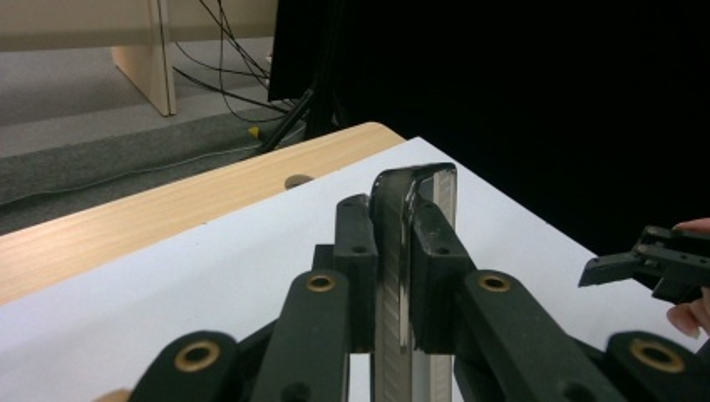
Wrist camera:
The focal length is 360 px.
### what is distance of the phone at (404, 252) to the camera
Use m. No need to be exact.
0.09 meters

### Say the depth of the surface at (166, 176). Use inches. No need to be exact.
54 inches

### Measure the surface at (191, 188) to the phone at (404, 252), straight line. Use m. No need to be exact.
0.42 meters

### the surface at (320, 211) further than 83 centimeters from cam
No

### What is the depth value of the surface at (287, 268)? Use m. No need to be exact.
0.37 meters

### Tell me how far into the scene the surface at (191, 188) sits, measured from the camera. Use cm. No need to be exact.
45 centimeters

